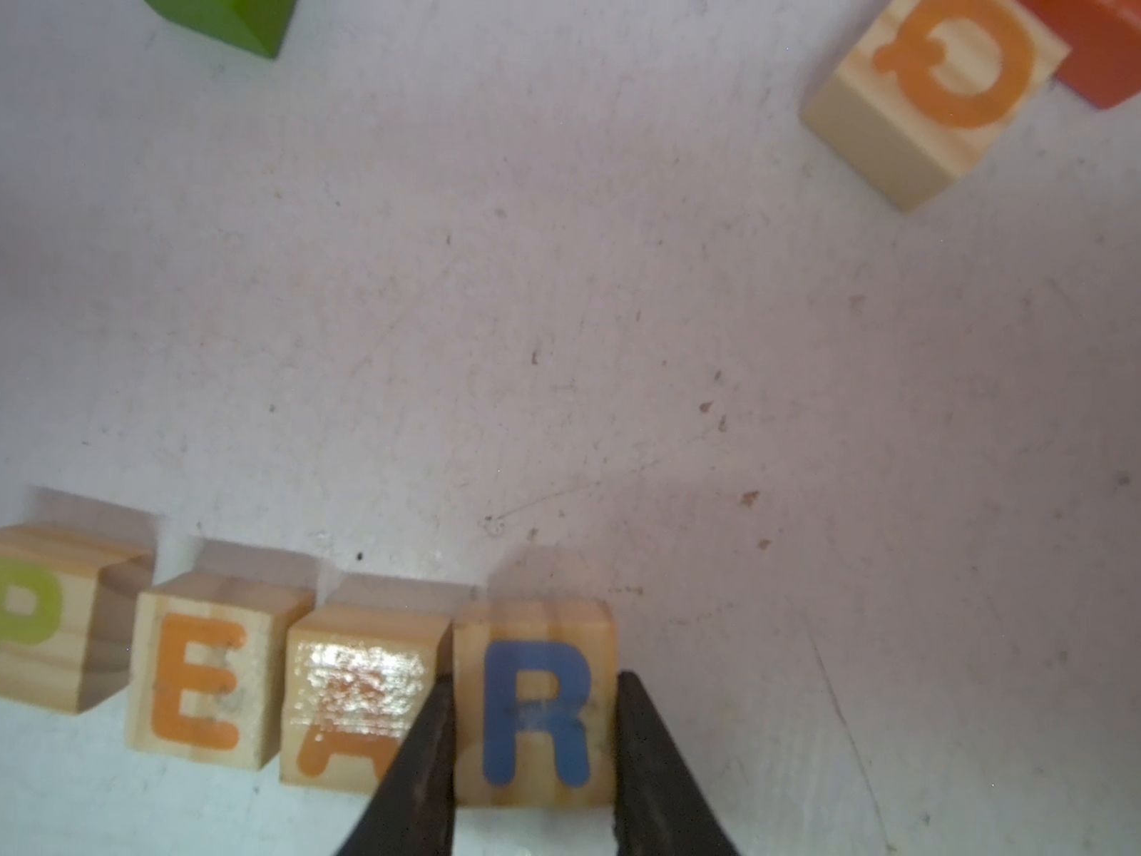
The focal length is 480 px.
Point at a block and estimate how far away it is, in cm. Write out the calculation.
Pixel: (534, 652)
Opposite edges: (456, 704), (615, 704)
Span in the image = 615 - 456 = 159 px
Actual span ≈ 2.9 cm
Depth = focal length × actual span / span in the image = 480 × 2.9 / 159 = 8.8 cm
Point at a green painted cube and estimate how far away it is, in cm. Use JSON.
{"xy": [229, 28], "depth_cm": 10.4}
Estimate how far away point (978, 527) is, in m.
0.102
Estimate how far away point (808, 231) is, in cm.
10.4
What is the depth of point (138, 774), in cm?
11.3
